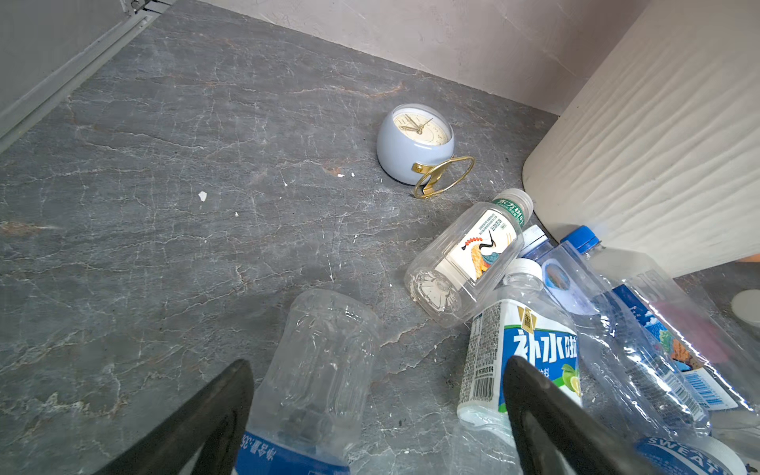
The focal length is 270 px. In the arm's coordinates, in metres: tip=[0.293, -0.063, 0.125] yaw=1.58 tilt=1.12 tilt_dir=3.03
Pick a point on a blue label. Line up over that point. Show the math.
Blue label: at (265, 457)
Spot straight below the gripper: (337, 408)
Offset right in the picture: about -0.036 m
Offset up in the picture: about -0.022 m
Picture right, in the arm's axes = (cos(yaw), sin(yaw)) = (cos(1.58), sin(1.58)) = (-0.009, 1.000)
Picture up, in the arm's axes = (-sin(yaw), cos(yaw)) = (-1.000, -0.009)
Move = offset right * picture right + offset up * picture up = -0.036 * (-0.009, 1.000) + (-0.022) * (-1.000, -0.009) = (0.022, -0.036) m
New position = tip + move = (0.293, -0.063) + (0.022, -0.036) = (0.315, -0.099) m
Length of the move = sqrt(0.022^2 + (-0.036)^2) = 0.042 m
Lined up already (within 0.02 m)? 0.042 >= 0.02, so no
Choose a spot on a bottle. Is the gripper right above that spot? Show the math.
Bottle: at (455, 271)
Spot straight below the gripper: (337, 408)
Offset right in the picture: about 0.072 m
Offset up in the picture: about 0.075 m
Picture right, in the arm's axes = (cos(yaw), sin(yaw)) = (cos(1.58), sin(1.58)) = (-0.009, 1.000)
Picture up, in the arm's axes = (-sin(yaw), cos(yaw)) = (-1.000, -0.009)
Move = offset right * picture right + offset up * picture up = 0.072 * (-0.009, 1.000) + 0.075 * (-1.000, -0.009) = (-0.076, 0.071) m
New position = tip + move = (0.293, -0.063) + (-0.076, 0.071) = (0.217, 0.008) m
Length of the move = sqrt((-0.076)^2 + 0.071^2) = 0.104 m
Lined up (within 0.02 m)? 0.104 >= 0.02, so no
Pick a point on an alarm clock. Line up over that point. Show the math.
Alarm clock: at (415, 137)
Spot straight below the gripper: (337, 408)
Offset right in the picture: about 0.056 m
Offset up in the picture: about 0.222 m
Picture right, in the arm's axes = (cos(yaw), sin(yaw)) = (cos(1.58), sin(1.58)) = (-0.009, 1.000)
Picture up, in the arm's axes = (-sin(yaw), cos(yaw)) = (-1.000, -0.009)
Move = offset right * picture right + offset up * picture up = 0.056 * (-0.009, 1.000) + 0.222 * (-1.000, -0.009) = (-0.223, 0.054) m
New position = tip + move = (0.293, -0.063) + (-0.223, 0.054) = (0.070, -0.009) m
Length of the move = sqrt((-0.223)^2 + 0.054^2) = 0.229 m
Lined up already (within 0.02 m)? 0.229 >= 0.02, so no
